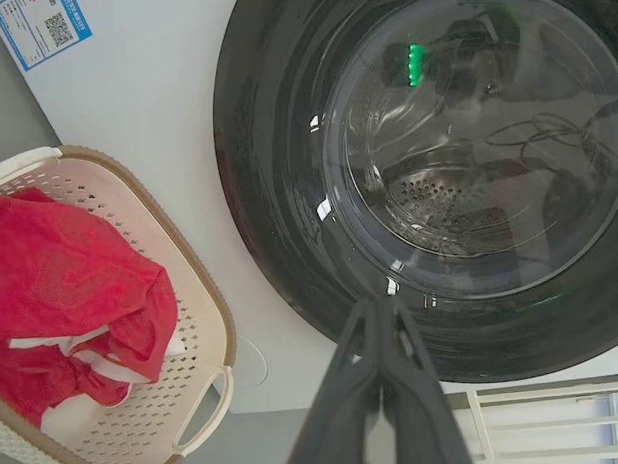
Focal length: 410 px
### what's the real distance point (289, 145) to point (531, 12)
23.0 centimetres.

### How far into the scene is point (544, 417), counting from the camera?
129.3 centimetres.

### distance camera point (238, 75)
35.7 centimetres.

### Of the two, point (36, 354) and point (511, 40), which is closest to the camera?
Point (511, 40).

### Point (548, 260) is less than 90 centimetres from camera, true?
Yes.

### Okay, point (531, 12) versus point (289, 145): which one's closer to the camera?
Point (531, 12).

